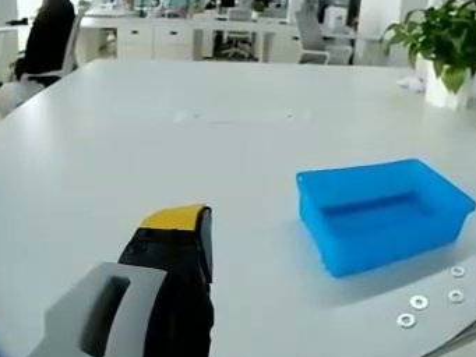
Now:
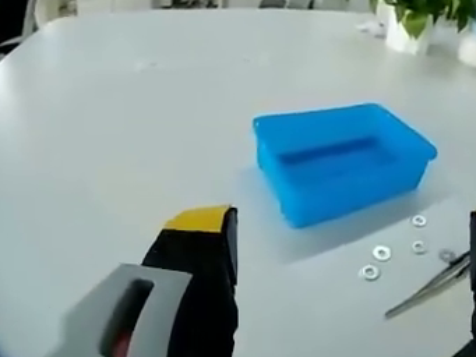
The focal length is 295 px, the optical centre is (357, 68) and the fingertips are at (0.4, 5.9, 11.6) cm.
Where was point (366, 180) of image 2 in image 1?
[406, 233]
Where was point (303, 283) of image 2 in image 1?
[340, 328]
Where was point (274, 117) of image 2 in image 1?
[317, 172]
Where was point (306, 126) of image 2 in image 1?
[348, 180]
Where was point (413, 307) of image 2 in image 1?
[447, 352]
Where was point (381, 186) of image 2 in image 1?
[421, 238]
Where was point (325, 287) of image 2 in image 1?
[362, 333]
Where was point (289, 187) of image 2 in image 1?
[331, 238]
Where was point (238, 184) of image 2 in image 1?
[279, 235]
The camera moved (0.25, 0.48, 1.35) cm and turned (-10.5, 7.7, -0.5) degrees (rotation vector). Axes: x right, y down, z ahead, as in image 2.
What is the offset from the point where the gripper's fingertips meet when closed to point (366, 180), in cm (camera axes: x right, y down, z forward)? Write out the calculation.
Match in image 1: (406, 233)
Lens distortion: too large to triangulate
Depth by eye ≈ 25.2 cm
Right of the camera ≈ 0.8 cm
Down from the camera ≈ 10.1 cm
Offset = (right, down, depth) - fingertips = (0.8, 10.1, 25.2) - (0.4, 5.9, 11.6) = (0.4, 4.2, 13.6) cm
Between the fingers? no
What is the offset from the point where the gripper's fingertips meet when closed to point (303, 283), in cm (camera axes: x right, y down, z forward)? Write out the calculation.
Match in image 1: (340, 328)
Lens distortion: too large to triangulate
Depth by eye ≈ 18.2 cm
Right of the camera ≈ -4.2 cm
Down from the camera ≈ 16.7 cm
Offset = (right, down, depth) - fingertips = (-4.2, 16.7, 18.2) - (0.4, 5.9, 11.6) = (-4.6, 10.8, 6.6) cm
Between the fingers? no
